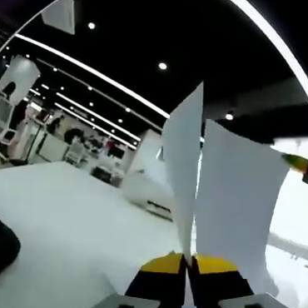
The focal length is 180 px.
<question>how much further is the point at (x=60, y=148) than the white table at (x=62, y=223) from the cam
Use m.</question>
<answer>Roughly 4.80 metres.</answer>
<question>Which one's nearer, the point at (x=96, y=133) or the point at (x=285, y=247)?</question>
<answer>I'd say the point at (x=285, y=247).</answer>
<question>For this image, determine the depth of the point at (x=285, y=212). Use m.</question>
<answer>Roughly 2.01 metres.</answer>
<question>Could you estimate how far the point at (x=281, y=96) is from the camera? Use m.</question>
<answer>The point at (x=281, y=96) sits about 2.20 metres away.</answer>
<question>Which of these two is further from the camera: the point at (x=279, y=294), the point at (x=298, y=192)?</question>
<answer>The point at (x=298, y=192) is further.</answer>
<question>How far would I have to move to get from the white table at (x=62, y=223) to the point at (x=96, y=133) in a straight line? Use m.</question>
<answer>Roughly 6.28 metres.</answer>
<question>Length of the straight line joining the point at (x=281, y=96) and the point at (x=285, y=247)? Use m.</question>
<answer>Roughly 2.40 metres.</answer>
